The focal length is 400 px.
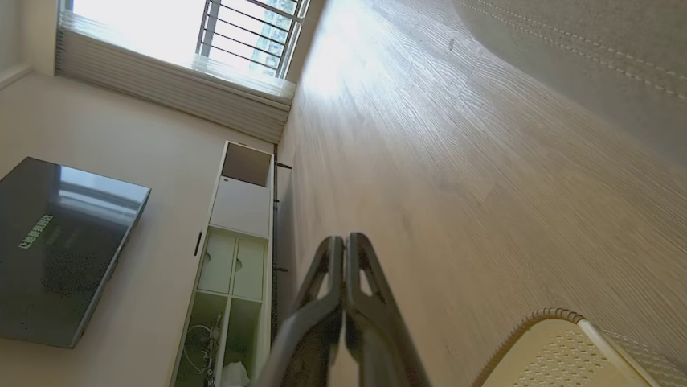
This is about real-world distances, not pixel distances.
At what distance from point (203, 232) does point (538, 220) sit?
1640 mm

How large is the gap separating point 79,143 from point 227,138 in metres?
1.14

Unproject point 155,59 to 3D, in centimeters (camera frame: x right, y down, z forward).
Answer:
(-158.6, -112.4, 329.0)

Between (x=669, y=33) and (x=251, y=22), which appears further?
(x=251, y=22)

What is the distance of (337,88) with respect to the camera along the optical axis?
2144mm

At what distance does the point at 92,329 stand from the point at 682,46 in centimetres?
205.2

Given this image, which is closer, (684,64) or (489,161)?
(684,64)

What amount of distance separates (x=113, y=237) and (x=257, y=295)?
89.1 cm

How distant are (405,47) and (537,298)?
1.01m

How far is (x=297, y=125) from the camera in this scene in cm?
309.5

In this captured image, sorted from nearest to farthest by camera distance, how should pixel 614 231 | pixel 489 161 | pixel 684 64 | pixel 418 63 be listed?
pixel 684 64 → pixel 614 231 → pixel 489 161 → pixel 418 63

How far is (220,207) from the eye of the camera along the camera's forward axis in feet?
6.78

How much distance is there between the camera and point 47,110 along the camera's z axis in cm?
284.4

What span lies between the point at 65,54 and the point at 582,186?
12.791 feet

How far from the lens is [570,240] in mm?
586

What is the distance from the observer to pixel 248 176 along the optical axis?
2450mm

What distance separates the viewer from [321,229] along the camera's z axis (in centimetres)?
178.3

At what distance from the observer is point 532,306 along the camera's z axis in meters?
0.62

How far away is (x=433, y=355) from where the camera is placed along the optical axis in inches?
32.43

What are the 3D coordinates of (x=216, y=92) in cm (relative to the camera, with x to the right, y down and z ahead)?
(-112.6, -89.6, 348.7)

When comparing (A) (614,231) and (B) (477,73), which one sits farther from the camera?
(B) (477,73)

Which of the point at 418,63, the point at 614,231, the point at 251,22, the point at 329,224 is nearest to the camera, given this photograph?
the point at 614,231

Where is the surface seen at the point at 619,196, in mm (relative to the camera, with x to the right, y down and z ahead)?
(370, 4, 531)
